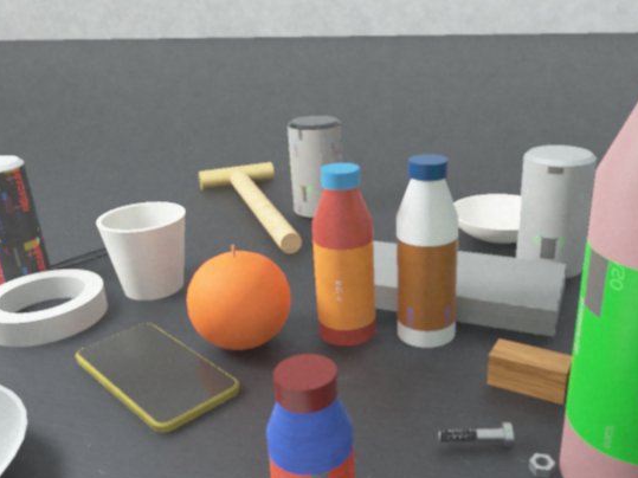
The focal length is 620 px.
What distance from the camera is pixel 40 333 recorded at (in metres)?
0.545

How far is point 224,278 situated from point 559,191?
12.41 inches

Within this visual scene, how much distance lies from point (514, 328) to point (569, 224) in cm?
12.8

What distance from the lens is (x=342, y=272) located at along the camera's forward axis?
0.488 metres

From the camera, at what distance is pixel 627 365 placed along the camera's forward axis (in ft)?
0.971

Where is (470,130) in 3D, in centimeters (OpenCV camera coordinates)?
(30.3, -21.7, 122.5)

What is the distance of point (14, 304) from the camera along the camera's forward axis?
1.992 feet

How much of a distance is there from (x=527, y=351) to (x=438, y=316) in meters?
0.078

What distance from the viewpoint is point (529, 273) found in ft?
1.832

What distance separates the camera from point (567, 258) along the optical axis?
0.586 metres

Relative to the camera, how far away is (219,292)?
479 millimetres

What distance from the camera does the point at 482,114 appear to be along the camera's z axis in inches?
53.98

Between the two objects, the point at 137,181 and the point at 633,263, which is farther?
the point at 137,181

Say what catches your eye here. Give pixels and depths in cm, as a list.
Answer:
- bowl (490, 215): 75.2 cm
- can (555, 205): 56.7 cm
- bottle (311, 452): 28.6 cm
- nut (545, 467): 35.9 cm

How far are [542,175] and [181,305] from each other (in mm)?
363

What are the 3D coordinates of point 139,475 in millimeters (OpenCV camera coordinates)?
(-112, 148, 390)

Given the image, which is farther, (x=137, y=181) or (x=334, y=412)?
(x=137, y=181)
